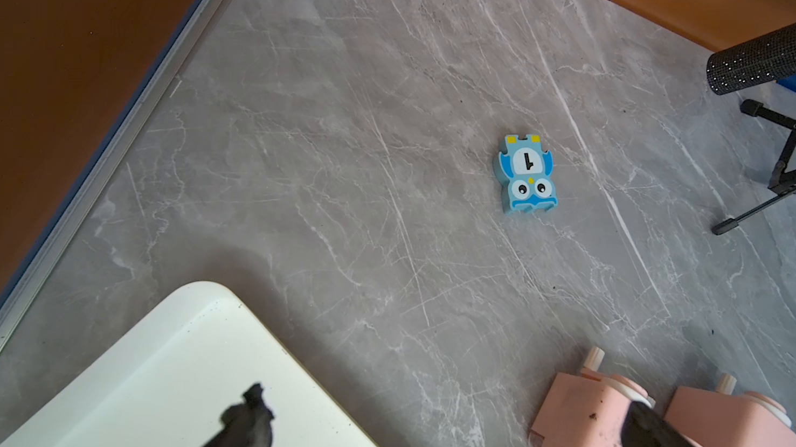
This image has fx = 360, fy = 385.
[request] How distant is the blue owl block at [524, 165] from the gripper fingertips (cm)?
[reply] 27.2 centimetres
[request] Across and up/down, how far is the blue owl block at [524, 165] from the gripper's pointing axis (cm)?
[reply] right by 6.8 centimetres, then down by 2.5 centimetres
